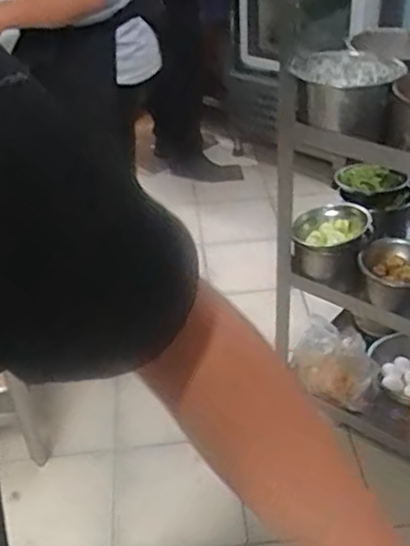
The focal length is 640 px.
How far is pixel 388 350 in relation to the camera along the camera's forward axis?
167.7 centimetres

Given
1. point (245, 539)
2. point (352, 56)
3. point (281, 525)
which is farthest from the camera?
point (245, 539)

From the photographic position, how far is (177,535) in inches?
58.04

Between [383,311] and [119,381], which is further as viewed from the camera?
[119,381]

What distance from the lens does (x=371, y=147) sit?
3.829 ft

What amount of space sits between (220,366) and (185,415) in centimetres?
3.7

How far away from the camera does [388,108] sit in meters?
1.134

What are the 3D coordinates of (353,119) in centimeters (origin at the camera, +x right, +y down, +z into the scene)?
(27.5, -28.3, 118.7)

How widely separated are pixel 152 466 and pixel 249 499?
1.311m

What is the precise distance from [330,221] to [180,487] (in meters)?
0.732

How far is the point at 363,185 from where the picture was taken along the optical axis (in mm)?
1545

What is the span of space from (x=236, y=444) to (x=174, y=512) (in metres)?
1.261

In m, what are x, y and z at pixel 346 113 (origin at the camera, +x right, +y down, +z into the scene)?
(0.258, -0.292, 1.175)

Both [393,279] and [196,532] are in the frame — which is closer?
[393,279]

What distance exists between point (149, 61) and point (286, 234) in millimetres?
657

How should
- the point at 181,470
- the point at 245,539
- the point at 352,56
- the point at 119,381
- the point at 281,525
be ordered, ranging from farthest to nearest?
the point at 119,381, the point at 181,470, the point at 245,539, the point at 352,56, the point at 281,525

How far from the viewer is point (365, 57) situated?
1267mm

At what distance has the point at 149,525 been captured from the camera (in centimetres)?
150.4

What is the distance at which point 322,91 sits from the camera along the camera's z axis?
3.879 feet

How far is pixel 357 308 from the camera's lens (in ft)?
4.472

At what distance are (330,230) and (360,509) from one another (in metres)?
1.086

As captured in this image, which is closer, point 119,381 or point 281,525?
point 281,525

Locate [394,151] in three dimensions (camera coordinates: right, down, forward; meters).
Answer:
(0.326, -0.210, 1.104)
